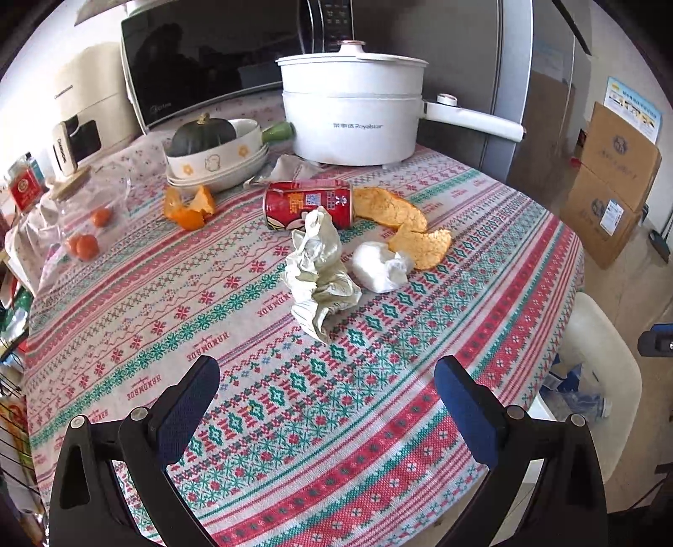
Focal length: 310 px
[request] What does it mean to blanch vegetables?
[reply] Boil them briefly, then cool them quickly
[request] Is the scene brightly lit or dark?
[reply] Brightly lit
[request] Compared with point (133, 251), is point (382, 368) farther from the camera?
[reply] no
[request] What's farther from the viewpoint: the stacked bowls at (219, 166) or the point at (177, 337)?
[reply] the stacked bowls
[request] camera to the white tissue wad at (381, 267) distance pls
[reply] roughly 18.3 cm
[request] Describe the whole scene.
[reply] A table covered with a red, green and white festive cloth holds a white electric pot, stacked bowls, a jar with orange-red items inside, and a few pieces of litter such as a can, crumpled paper and peel. A microwave and a tall grey appliance stand behind it, with cardboard boxes on the right. Two dark gripper jaws reach in from the bottom of the view.
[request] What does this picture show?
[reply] A two-jawed gripper faces a table with a patterned cloth, on which lie crumpled paper, a red can, pieces of peel and a white pot, among other things.
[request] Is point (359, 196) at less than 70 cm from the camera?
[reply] yes
